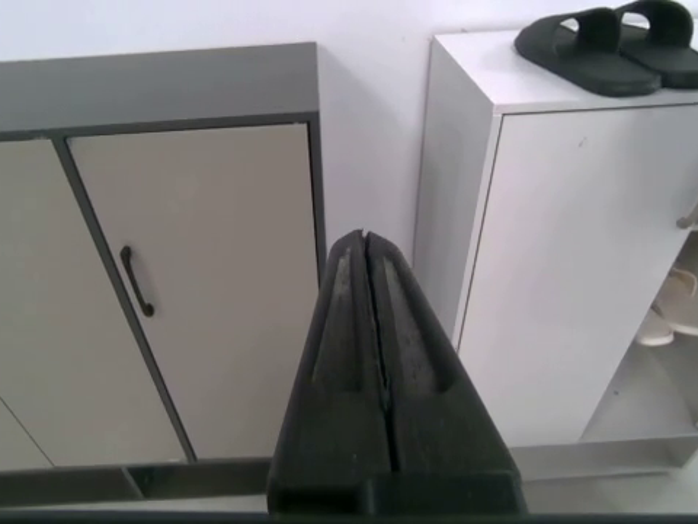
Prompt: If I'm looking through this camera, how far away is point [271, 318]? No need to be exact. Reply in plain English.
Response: The camera is 60 cm from point [271, 318].

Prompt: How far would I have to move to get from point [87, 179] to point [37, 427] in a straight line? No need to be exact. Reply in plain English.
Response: Best guess: 49 cm.

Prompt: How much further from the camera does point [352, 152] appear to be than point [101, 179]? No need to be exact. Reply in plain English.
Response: That's about 29 cm.

